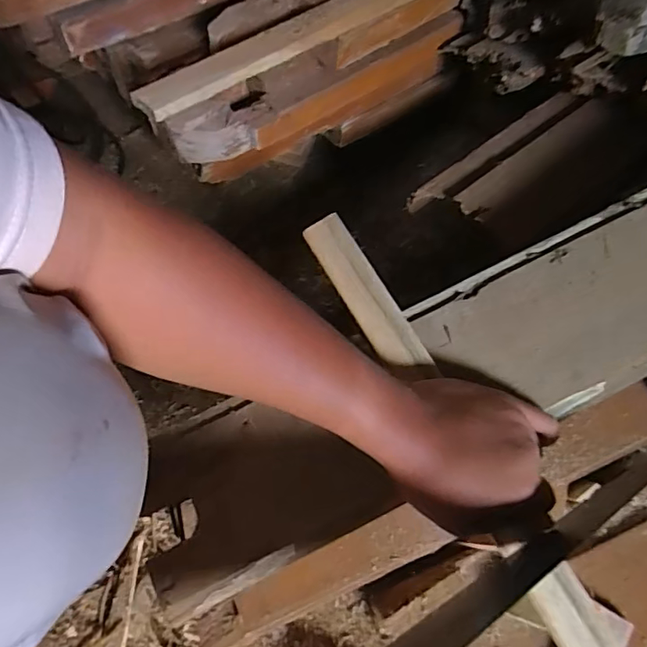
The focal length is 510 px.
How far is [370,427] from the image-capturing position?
0.332 meters

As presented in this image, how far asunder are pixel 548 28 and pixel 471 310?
0.368 metres

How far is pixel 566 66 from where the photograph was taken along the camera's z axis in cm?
56.0

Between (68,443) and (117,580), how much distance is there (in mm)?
390

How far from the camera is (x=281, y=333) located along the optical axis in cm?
30.1

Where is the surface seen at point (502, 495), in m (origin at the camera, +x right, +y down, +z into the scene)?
(0.115, 0.111, 0.329)

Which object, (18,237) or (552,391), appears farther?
(552,391)

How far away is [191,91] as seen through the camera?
1.515ft

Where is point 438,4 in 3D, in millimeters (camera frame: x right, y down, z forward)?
(138, -383, 615)

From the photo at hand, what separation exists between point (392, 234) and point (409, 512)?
0.400m

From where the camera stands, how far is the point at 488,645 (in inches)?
17.41

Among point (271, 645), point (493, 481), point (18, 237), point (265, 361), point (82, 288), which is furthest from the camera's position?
point (271, 645)

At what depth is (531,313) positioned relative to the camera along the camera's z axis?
1.373 ft

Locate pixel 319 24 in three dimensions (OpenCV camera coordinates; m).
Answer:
(-0.004, -0.302, 0.519)

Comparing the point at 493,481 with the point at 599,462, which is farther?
the point at 599,462

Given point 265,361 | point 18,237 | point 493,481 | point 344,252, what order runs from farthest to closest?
point 344,252
point 493,481
point 265,361
point 18,237

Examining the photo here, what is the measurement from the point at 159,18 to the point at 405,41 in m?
0.288

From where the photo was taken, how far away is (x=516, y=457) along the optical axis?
1.114 ft

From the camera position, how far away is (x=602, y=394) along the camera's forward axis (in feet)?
1.302

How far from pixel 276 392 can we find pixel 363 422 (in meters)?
0.061

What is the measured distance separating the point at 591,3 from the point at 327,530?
1.895ft

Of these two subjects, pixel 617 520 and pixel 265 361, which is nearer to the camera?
pixel 265 361

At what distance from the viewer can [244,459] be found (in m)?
0.406
